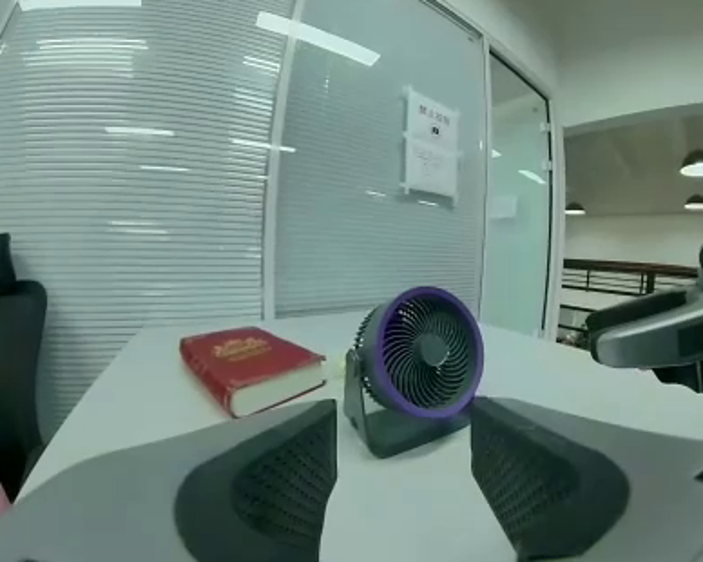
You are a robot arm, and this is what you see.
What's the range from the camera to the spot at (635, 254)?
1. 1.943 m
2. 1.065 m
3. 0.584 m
1

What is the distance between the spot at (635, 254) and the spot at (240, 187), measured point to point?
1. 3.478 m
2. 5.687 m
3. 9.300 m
1

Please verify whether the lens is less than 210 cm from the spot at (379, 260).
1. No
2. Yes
2

